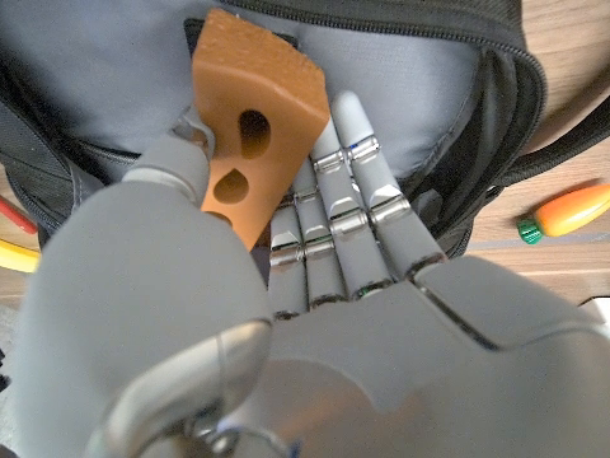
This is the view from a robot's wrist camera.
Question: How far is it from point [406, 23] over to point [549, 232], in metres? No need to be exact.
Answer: approx. 0.34 metres

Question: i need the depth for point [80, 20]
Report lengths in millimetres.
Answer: approx. 138 millimetres

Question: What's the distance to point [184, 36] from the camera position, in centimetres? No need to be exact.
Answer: approx. 15 centimetres

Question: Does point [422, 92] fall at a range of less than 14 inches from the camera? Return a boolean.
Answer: true

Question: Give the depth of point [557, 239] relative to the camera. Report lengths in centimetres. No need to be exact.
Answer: approx. 42 centimetres

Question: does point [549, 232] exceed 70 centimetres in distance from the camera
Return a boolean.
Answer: false

